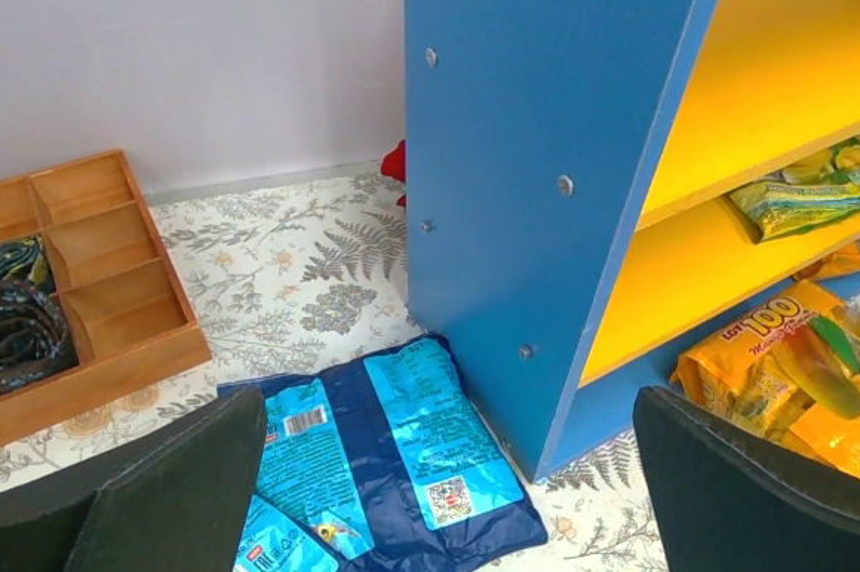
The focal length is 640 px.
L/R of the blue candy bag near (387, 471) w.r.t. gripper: left
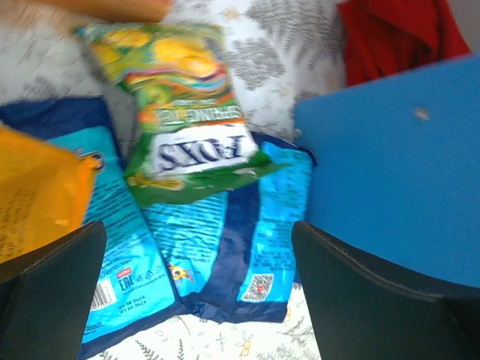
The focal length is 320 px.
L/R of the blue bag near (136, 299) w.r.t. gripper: left
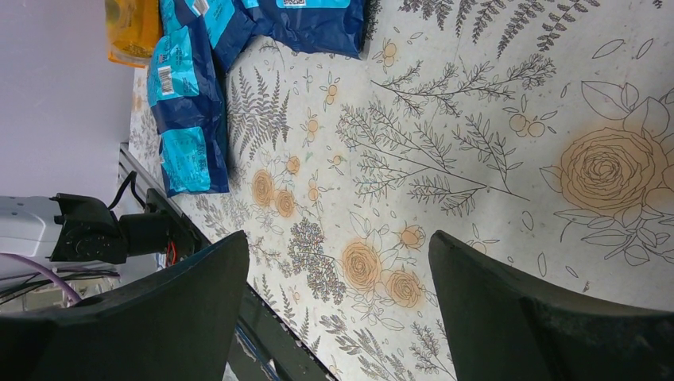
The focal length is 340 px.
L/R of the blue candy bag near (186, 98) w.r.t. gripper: left
